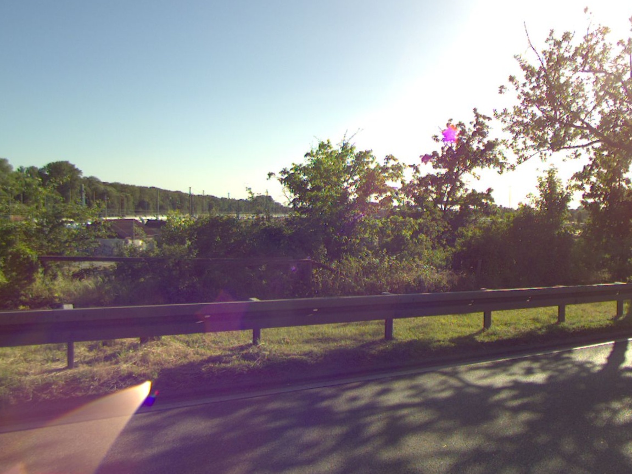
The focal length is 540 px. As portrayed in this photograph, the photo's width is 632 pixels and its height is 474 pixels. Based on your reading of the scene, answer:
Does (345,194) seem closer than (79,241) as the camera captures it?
No

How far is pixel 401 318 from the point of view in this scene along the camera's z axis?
863 cm

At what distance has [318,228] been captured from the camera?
40.1 ft

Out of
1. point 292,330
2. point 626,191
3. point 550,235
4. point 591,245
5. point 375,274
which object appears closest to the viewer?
point 292,330

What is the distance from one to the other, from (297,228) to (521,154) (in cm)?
626

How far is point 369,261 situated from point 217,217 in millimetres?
3765

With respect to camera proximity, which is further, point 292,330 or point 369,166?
point 369,166

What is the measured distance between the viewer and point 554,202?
52.1 feet

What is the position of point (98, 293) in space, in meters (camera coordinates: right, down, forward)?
(-3.59, 0.88, 8.98)

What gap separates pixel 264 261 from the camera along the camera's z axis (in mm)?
11177

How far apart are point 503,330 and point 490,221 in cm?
840

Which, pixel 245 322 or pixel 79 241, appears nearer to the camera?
pixel 245 322

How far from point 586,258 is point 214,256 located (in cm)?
1548

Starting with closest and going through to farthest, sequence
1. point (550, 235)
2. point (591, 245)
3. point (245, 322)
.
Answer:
point (245, 322) < point (550, 235) < point (591, 245)

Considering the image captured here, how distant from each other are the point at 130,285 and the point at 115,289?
0.99 ft

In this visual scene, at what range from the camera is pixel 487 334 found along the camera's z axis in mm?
7617

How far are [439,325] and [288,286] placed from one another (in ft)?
12.0

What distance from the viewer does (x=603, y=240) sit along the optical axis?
2416 centimetres

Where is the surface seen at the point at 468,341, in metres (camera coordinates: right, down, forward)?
(2.06, 1.35, 7.25)

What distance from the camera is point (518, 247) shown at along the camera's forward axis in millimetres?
15397

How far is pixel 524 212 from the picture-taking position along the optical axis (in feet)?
51.6

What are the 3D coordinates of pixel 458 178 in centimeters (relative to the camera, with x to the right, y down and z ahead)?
(620, -244, 2332)

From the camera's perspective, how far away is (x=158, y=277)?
945cm
